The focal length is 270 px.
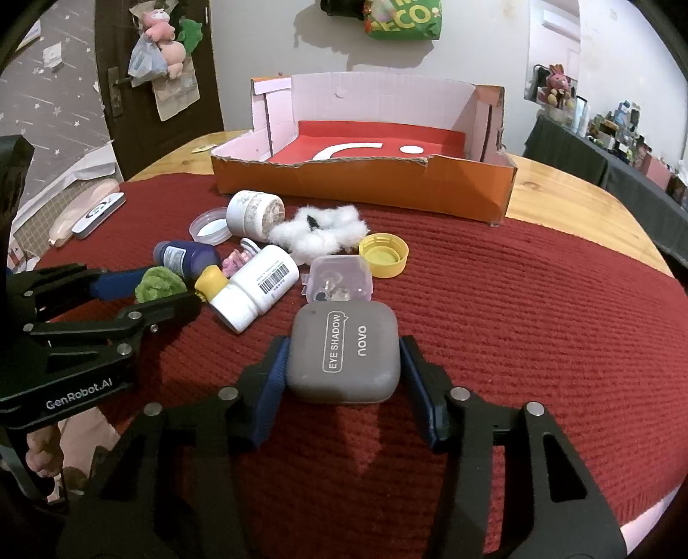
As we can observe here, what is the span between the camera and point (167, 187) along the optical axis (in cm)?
29.2

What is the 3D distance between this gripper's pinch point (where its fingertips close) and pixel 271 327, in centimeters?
3.9

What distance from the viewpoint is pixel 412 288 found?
14.9 cm

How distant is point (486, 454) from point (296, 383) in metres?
0.073

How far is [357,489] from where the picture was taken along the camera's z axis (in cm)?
7.7

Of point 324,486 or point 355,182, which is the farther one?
point 355,182

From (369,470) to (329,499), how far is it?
20mm

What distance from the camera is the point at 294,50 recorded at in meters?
0.987

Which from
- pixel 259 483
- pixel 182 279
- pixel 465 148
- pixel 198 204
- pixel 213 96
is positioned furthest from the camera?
pixel 213 96

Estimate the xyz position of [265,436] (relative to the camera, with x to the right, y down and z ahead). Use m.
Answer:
(-0.024, 0.051, 0.070)

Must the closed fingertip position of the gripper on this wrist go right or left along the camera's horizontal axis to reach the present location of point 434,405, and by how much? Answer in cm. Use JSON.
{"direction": "right", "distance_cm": 2.7}

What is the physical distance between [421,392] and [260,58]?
64.76 inches

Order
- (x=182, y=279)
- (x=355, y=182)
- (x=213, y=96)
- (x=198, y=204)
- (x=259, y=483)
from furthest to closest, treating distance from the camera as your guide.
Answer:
(x=213, y=96)
(x=198, y=204)
(x=355, y=182)
(x=182, y=279)
(x=259, y=483)

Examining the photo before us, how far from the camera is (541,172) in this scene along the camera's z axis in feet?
1.043

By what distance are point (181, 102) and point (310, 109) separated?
1.267 meters

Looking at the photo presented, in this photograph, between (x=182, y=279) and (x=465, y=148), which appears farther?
(x=465, y=148)

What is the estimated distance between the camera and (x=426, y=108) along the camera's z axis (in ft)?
0.993

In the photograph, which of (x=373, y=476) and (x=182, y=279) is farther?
(x=182, y=279)

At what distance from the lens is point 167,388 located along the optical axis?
0.106 m

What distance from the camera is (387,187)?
0.190 m

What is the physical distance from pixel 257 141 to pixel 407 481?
1.156ft

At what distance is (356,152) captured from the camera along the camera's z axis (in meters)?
0.315

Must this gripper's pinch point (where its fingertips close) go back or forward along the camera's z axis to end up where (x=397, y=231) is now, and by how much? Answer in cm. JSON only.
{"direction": "forward", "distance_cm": 5.8}

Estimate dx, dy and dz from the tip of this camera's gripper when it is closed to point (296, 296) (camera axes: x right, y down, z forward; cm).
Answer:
(-2.7, -2.4, 1.8)

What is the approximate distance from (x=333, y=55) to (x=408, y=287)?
1372mm

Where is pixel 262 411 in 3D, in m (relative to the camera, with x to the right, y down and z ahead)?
(-0.025, 0.043, 0.072)

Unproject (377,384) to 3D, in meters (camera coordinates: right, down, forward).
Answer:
(0.013, 0.041, 0.093)
